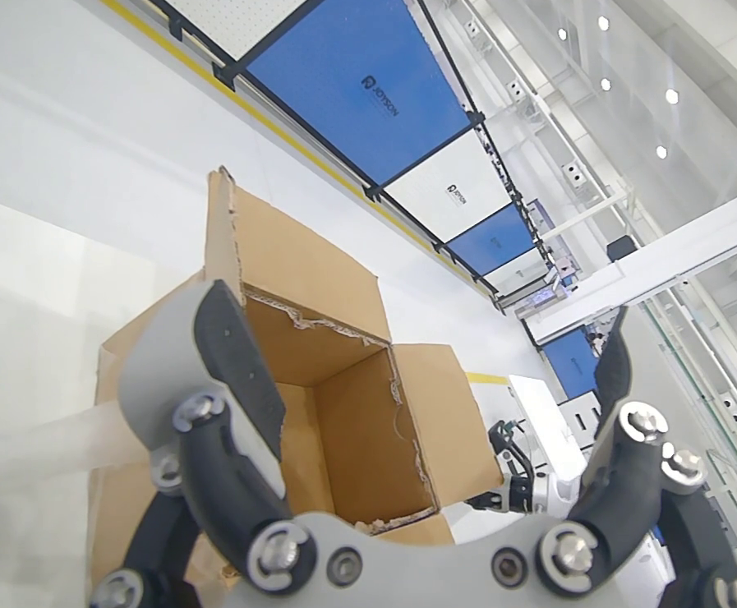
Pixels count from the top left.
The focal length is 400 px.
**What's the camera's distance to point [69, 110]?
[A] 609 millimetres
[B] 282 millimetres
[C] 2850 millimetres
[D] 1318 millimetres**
D

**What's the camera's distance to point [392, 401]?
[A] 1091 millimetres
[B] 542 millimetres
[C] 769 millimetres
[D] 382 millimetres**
B

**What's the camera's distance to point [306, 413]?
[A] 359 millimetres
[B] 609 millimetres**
B

